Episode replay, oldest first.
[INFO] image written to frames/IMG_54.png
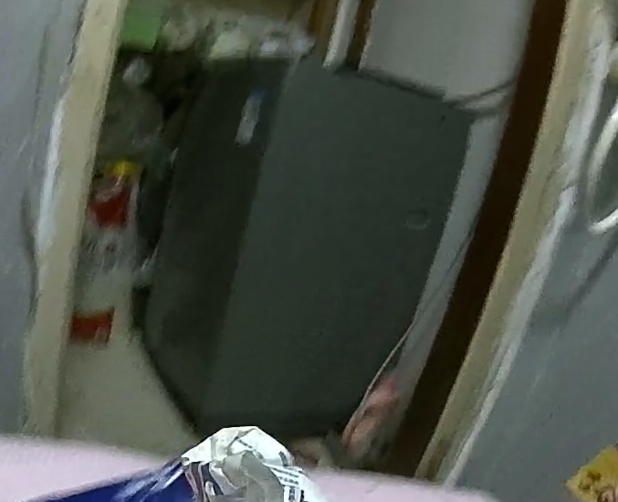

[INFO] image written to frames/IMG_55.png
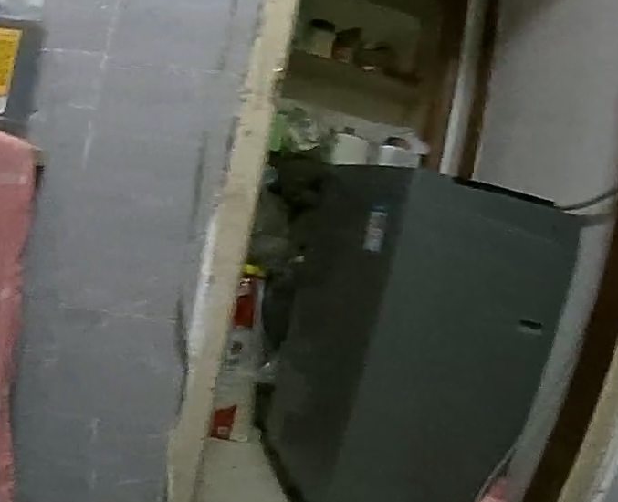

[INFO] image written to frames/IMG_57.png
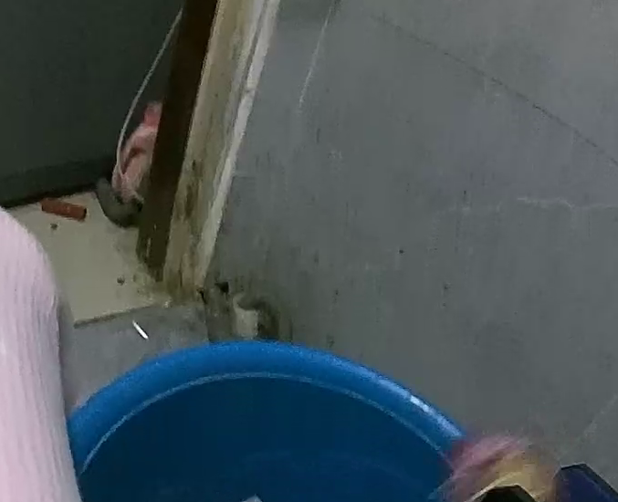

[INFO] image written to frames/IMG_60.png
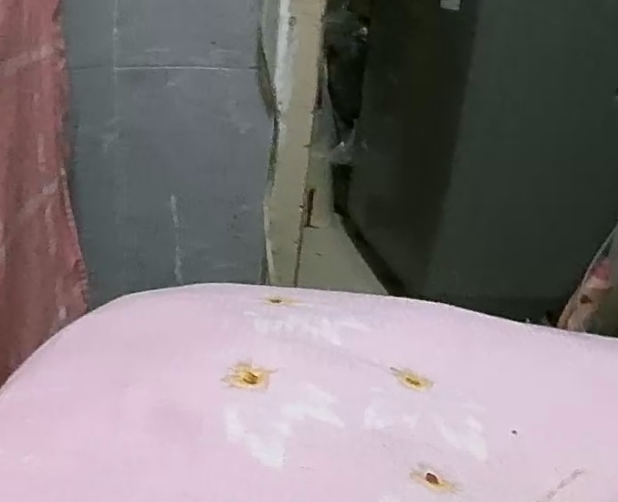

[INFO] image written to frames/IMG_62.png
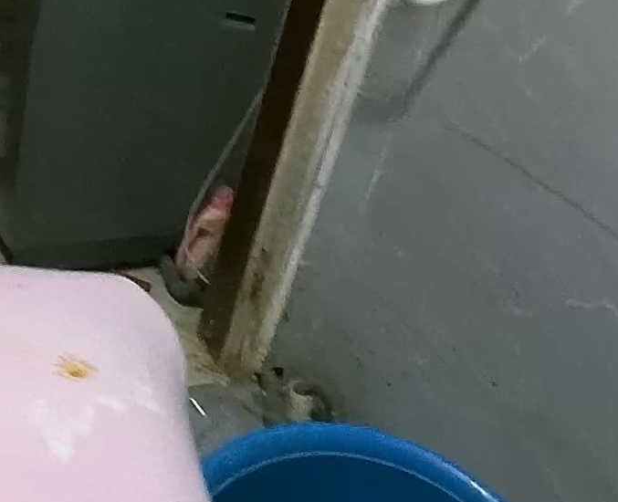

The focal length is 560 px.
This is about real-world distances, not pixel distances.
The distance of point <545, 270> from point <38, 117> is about 835 mm.
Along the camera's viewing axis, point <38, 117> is 895 mm out.
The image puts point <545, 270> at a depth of 650 mm.
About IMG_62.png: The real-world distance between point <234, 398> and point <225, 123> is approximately 562 mm.
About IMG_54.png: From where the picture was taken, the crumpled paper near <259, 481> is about 131 mm away.
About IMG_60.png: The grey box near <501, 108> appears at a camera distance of 966 mm.
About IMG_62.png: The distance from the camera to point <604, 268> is 584 mm.
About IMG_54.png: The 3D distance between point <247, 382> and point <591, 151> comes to 822 mm.
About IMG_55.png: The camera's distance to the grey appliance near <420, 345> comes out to 1113 mm.
